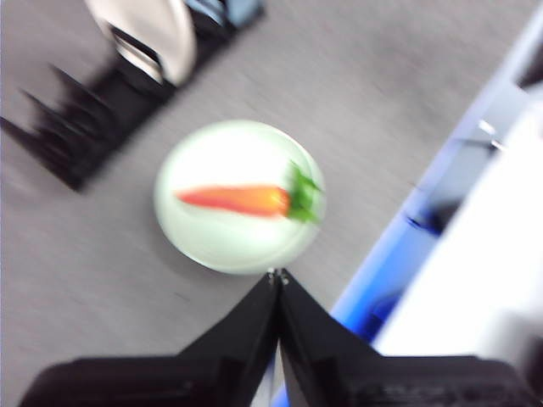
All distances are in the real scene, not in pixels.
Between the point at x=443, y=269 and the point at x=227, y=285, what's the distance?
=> About 25.3 cm.
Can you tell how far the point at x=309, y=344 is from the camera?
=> About 8.2 cm.
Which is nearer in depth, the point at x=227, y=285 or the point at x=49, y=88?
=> The point at x=227, y=285.
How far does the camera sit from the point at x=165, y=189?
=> About 49.1 cm.
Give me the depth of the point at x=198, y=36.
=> About 60.7 cm.
